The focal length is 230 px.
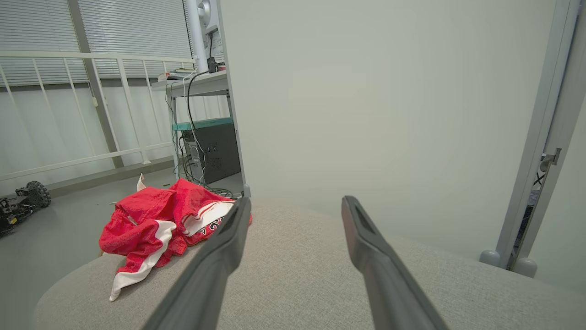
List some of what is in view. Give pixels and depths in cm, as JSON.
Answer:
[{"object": "garment", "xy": [160, 224], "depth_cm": 34.7}]

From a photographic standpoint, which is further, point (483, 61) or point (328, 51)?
point (328, 51)

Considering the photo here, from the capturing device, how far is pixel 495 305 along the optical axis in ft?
0.826

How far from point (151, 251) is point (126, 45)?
225.2cm

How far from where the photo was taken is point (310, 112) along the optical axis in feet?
2.465

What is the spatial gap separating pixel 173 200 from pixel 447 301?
43.0 centimetres

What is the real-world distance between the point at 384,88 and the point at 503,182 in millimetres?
339

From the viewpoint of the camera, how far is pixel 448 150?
528 mm

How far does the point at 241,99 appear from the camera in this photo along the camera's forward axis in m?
0.950

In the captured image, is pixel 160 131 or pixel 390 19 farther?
pixel 160 131

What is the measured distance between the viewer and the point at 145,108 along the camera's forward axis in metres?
2.092

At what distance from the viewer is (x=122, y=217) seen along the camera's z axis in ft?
1.186

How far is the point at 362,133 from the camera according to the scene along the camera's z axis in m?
0.654

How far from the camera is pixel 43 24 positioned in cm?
150.1

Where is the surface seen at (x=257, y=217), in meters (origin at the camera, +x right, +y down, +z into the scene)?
(-0.075, 0.117, 0.502)

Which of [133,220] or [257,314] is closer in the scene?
[257,314]

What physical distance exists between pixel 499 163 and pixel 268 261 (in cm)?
52.0

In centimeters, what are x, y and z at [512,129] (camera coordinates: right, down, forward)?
(45.1, -7.1, 44.7)
